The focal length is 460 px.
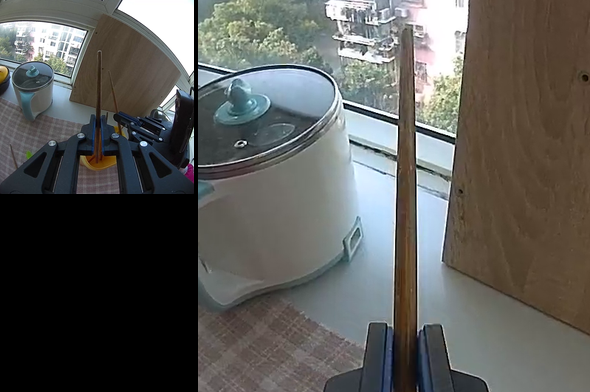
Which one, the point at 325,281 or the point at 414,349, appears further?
the point at 325,281

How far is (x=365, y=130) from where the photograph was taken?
57.9 cm

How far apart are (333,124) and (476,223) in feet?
0.473

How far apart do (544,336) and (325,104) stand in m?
0.267

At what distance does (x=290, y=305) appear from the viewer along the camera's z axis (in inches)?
15.44

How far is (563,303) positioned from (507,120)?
161mm

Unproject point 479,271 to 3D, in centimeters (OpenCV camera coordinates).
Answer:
(7.6, 6.7, 39.9)

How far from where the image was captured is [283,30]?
23.50 inches

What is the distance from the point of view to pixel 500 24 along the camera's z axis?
285 millimetres

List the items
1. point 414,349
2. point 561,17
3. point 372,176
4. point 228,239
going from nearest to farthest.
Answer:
point 414,349
point 561,17
point 228,239
point 372,176

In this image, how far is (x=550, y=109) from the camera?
0.291 metres

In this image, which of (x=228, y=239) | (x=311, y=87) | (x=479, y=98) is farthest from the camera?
(x=311, y=87)

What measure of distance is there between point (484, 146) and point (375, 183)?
0.205 metres

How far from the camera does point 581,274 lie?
13.06 inches

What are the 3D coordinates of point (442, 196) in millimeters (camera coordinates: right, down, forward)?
(54, 1, 498)

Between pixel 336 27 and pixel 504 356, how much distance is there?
0.426m

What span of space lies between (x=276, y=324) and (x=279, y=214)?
0.339 feet

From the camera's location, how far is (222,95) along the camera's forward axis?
40.1 centimetres

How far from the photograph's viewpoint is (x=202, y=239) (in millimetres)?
329

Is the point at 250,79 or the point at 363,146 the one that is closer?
the point at 250,79

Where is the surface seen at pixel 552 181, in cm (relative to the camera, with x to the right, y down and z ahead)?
(11.4, -1.1, 31.4)

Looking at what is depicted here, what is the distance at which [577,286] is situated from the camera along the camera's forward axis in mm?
339
